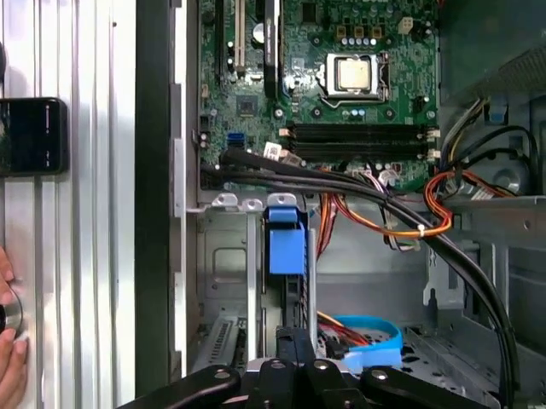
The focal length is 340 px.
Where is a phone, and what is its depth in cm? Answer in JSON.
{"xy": [34, 136], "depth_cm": 34.2}
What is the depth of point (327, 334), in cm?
24.4
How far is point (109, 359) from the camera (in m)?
0.36
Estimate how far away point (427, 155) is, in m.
0.34
